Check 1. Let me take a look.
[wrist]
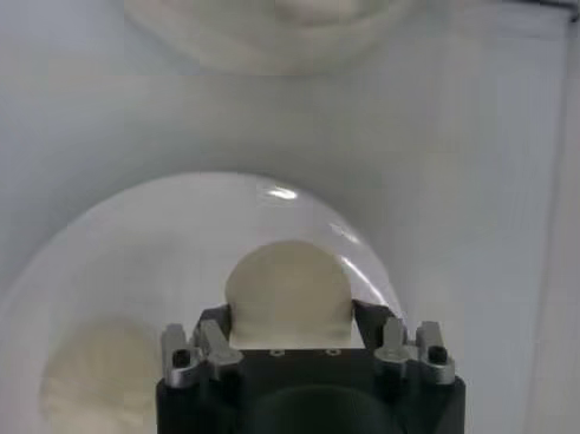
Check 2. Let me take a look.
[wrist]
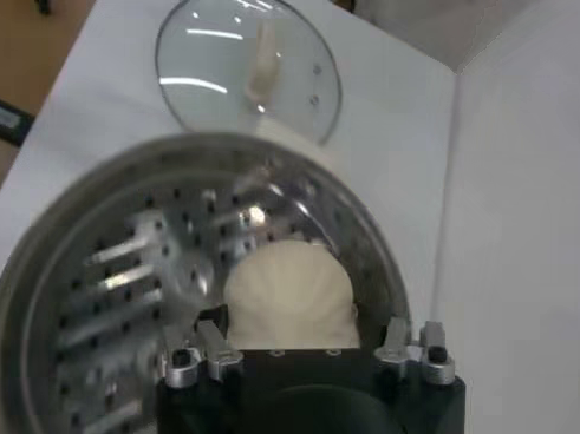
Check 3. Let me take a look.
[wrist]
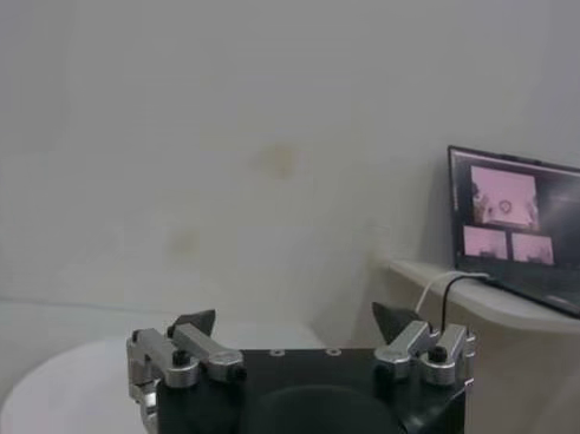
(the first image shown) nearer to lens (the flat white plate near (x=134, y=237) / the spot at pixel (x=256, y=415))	The spot at pixel (x=256, y=415).
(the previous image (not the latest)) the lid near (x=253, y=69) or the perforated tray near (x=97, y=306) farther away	The lid.
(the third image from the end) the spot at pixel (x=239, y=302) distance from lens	22.0 centimetres.
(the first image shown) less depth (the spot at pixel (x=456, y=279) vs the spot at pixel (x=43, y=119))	The spot at pixel (x=43, y=119).
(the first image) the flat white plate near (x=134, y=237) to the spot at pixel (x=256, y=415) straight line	18.5 centimetres.
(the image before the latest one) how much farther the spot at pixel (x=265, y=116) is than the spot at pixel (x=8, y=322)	34.7 centimetres.
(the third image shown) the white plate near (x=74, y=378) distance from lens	44.3 centimetres.
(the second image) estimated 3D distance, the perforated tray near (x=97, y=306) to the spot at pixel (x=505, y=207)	53.8 centimetres.
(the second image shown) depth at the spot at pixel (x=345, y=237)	34.7 centimetres.
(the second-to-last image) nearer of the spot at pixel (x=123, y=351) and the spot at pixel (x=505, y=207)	The spot at pixel (x=123, y=351).
